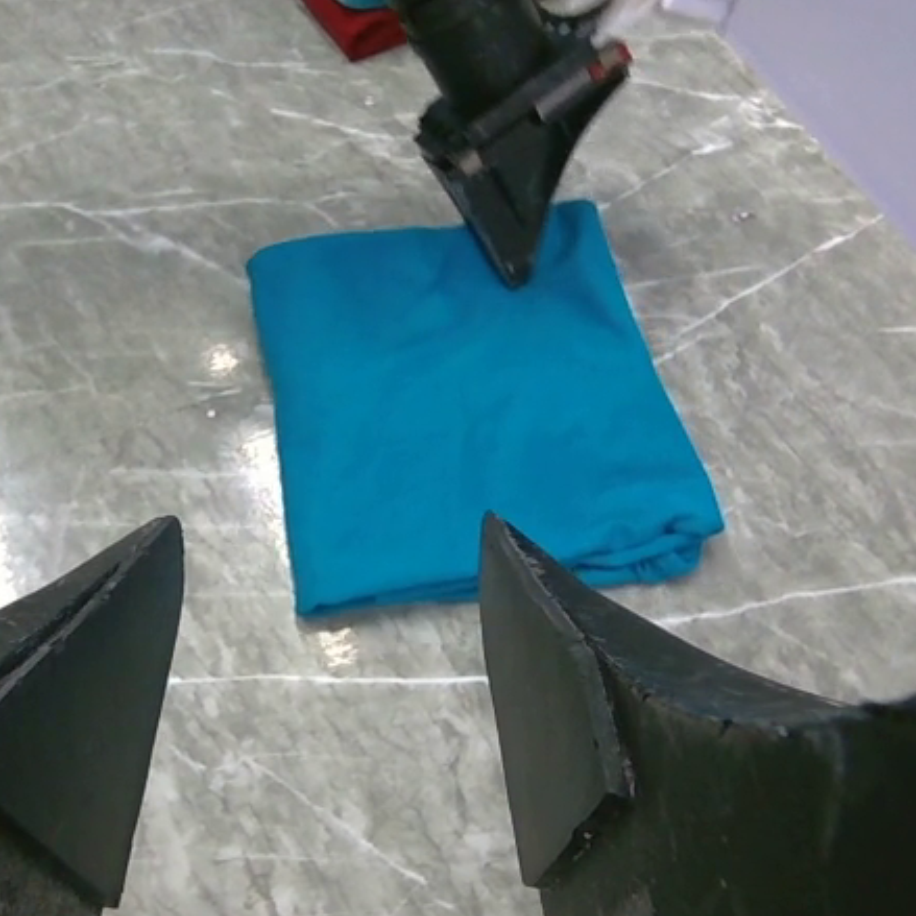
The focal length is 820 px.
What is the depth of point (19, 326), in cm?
46.0
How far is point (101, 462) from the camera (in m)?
0.425
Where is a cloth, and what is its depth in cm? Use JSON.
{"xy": [445, 395], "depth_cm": 43.1}
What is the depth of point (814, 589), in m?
0.412
